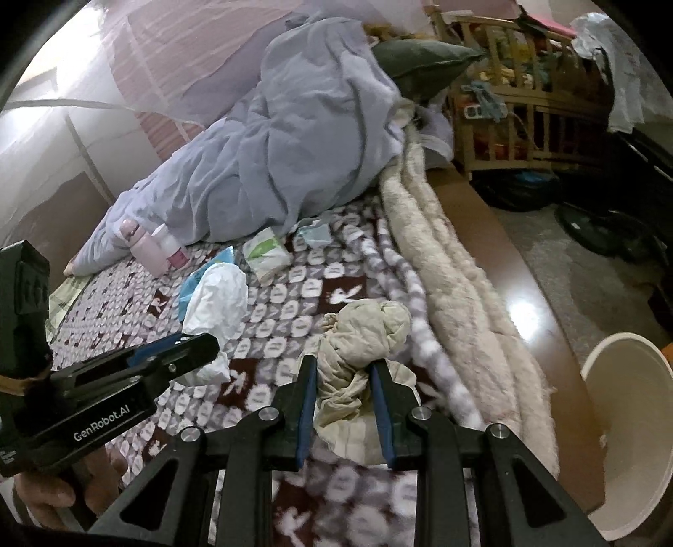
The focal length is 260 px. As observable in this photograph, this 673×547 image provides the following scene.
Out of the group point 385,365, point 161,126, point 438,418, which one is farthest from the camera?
point 161,126

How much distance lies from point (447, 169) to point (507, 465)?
0.429m

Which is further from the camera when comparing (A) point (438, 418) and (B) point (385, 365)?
(B) point (385, 365)

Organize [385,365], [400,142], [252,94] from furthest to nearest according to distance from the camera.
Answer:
1. [252,94]
2. [400,142]
3. [385,365]

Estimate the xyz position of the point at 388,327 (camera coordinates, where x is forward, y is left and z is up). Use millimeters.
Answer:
(117, -23, -13)

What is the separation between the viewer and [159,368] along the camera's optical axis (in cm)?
11.0

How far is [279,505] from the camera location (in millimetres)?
140

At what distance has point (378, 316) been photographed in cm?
11.7

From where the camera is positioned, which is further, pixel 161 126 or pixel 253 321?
pixel 161 126

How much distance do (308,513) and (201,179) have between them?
1.567 ft

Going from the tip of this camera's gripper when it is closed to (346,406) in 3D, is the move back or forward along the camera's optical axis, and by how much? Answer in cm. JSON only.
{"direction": "back", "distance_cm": 1.9}

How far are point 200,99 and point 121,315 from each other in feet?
1.755

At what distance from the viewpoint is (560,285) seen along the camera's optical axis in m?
0.620

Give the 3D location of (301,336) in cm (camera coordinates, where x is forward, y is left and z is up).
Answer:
(24.5, 3.5, -3.7)

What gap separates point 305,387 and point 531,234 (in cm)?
106.5

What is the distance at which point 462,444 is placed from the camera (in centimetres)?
6.4

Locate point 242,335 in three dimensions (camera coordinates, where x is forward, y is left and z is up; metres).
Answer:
(0.290, 0.114, -0.044)

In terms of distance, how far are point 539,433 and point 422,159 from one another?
0.321 meters

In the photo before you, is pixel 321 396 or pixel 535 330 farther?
pixel 535 330

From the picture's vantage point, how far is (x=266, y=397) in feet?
0.692

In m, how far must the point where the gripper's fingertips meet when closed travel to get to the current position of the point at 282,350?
0.127

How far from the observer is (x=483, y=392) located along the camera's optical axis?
13.3 centimetres

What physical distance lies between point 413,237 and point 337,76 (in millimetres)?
232

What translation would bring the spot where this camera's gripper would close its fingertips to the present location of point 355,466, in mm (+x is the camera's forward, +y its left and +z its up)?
(16, -10, -74)

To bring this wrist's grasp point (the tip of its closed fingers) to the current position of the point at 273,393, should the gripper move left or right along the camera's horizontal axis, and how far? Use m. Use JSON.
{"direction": "left", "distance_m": 0.058}

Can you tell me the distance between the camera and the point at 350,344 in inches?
4.50

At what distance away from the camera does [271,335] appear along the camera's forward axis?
0.266 meters
